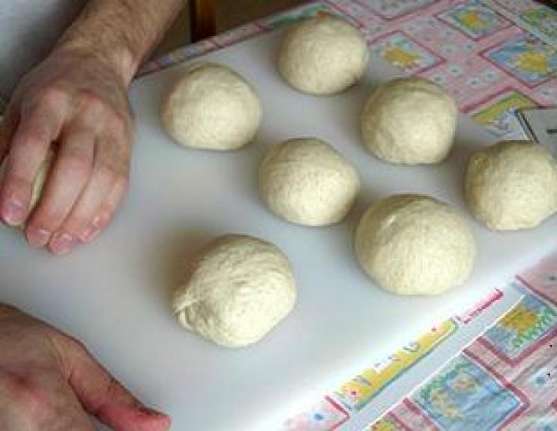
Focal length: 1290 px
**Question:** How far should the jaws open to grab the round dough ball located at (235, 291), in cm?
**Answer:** 7.2

